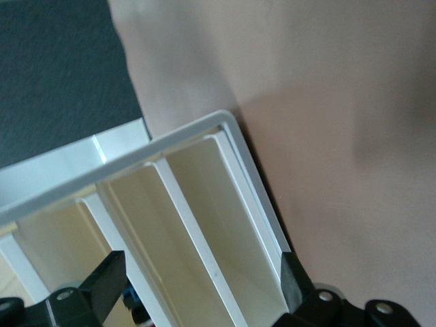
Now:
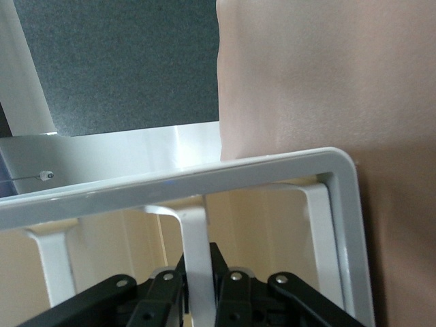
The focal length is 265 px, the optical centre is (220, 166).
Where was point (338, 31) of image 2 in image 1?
[207, 49]
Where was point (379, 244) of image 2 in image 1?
[256, 152]
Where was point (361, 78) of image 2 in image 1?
[224, 72]
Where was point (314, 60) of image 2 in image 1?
[201, 65]
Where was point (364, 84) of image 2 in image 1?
[226, 76]
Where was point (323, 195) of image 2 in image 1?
[223, 136]
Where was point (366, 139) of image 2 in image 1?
[236, 103]
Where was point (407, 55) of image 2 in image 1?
[237, 61]
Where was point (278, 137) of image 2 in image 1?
[195, 115]
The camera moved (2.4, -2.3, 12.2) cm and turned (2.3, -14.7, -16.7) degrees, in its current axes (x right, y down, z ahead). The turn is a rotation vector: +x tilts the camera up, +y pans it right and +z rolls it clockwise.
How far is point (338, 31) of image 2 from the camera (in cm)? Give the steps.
Match in image 1: (207, 49)
Lens distortion: small
With the camera's turn undone = (207, 49) rotated by (-2.3, 14.7, 16.7) degrees = (308, 69)
Shift in y = 69 - 31 = 38 px
Pixels from centre = 69 - 166 = -97 px
Depth = (focal length * move down - pixels from centre * move ahead) / shift = (265 * (-2.3) - (-97) * 12.2) / 38 = (-609.5 - (-1183.4)) / 38 = 573.9 / 38 = 15.1 cm
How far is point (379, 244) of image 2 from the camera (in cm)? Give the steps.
Match in image 1: (256, 152)
Lens distortion: small
With the camera's turn undone = (256, 152) rotated by (-2.3, 14.7, 16.7) degrees = (330, 184)
Shift in y = 184 - 244 = -60 px
Pixels from centre = 184 - 166 = 18 px
Depth = (focal length * move down - pixels from centre * move ahead) / shift = (265 * (-2.3) - 18 * 12.2) / (-60) = (-609.5 - 219.6) / (-60) = -829.1 / (-60) = 13.8 cm
